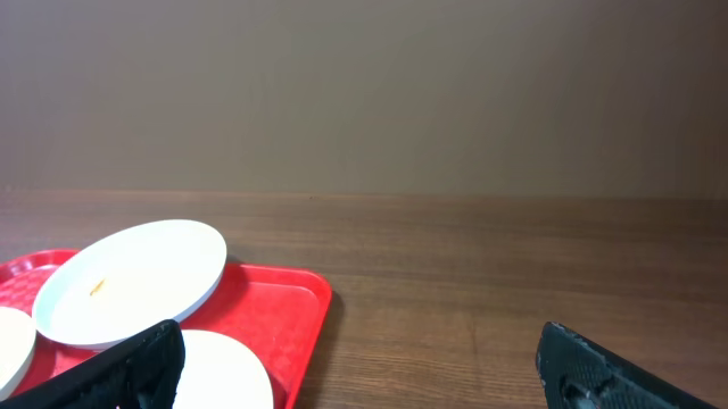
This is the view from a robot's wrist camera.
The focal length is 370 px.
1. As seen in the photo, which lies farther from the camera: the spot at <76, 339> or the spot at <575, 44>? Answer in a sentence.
The more distant is the spot at <575, 44>.
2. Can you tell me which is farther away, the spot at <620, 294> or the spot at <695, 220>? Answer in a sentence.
The spot at <695, 220> lies farther out.
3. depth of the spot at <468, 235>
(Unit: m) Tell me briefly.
Somewhere near 0.501 metres.
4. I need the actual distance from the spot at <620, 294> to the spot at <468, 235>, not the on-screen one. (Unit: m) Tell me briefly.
Close to 0.181 metres.
